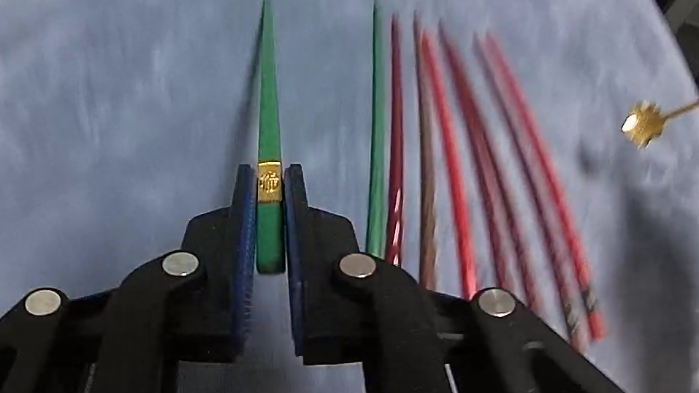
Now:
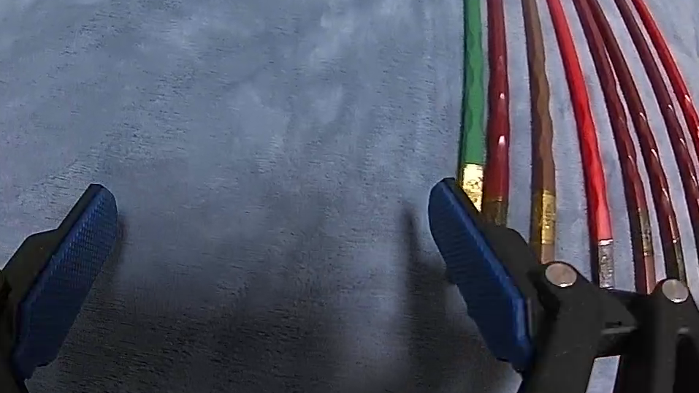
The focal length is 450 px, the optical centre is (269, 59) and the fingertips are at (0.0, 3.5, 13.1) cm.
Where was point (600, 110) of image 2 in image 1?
[479, 228]
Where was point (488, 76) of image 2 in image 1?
[387, 215]
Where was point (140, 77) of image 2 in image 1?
[130, 233]
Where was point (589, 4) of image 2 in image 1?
[480, 132]
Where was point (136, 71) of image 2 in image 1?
[126, 229]
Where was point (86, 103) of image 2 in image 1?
[91, 256]
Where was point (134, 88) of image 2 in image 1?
[127, 243]
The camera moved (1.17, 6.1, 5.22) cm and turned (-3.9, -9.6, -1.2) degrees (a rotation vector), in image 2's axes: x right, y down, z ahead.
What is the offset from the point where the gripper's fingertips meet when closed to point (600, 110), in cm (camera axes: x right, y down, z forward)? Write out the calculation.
Match in image 1: (479, 228)
Lens distortion: too large to triangulate
Depth by eye ~ 15.3 cm
Right of the camera ~ 14.1 cm
Down from the camera ~ 2.2 cm
Offset = (right, down, depth) - fingertips = (14.1, 2.2, 15.3) - (0.0, 3.5, 13.1) = (14.1, -1.3, 2.2) cm
Between the fingers? no
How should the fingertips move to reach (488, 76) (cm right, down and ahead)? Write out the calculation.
Match in image 1: (387, 215)
Lens distortion: too large to triangulate
Depth by eye ~ 16.2 cm
Right of the camera ~ 8.6 cm
Down from the camera ~ 0.7 cm
Offset = (right, down, depth) - fingertips = (8.6, 0.7, 16.2) - (0.0, 3.5, 13.1) = (8.6, -2.8, 3.1) cm
Between the fingers? no
